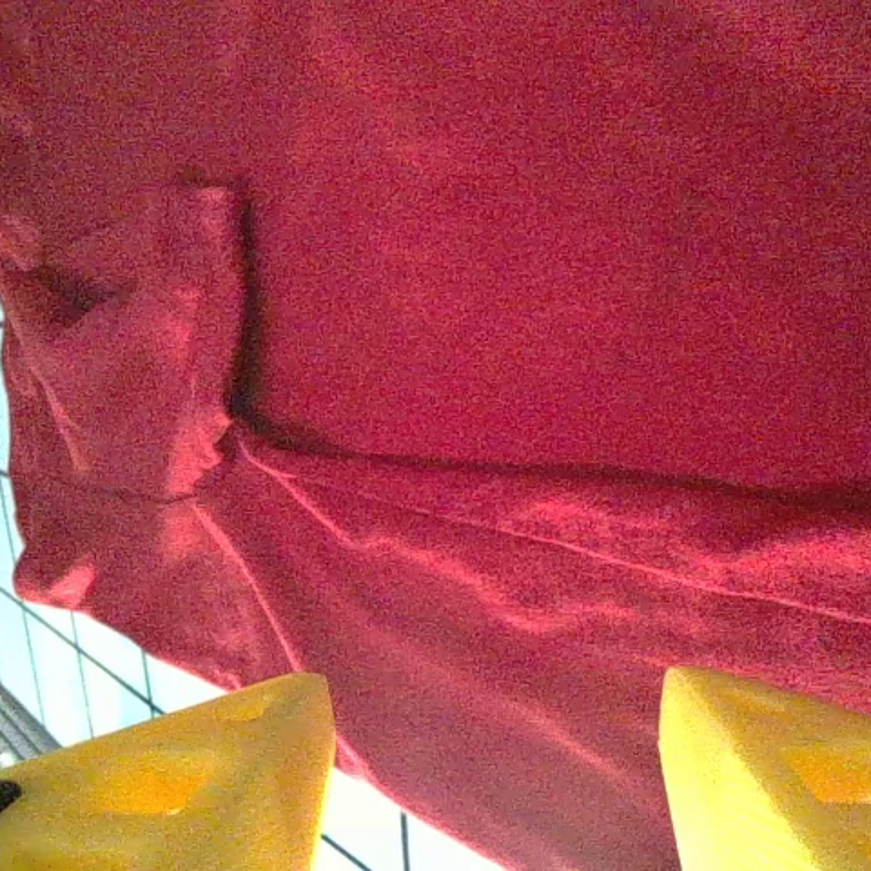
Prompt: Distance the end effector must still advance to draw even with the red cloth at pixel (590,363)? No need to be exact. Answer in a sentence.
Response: Counting only the direction the gripper points, the red cloth at pixel (590,363) is ahead of the jaw tips by 0.08 m.

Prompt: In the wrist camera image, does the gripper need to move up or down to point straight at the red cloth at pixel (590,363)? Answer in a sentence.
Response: In the camera picture, the vertical way to aim at the red cloth at pixel (590,363) is up.

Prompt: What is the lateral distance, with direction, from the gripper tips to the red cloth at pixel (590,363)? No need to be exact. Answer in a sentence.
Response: Measured left/right from the fingertips, the red cloth at pixel (590,363) sits 0.02 m to the right.

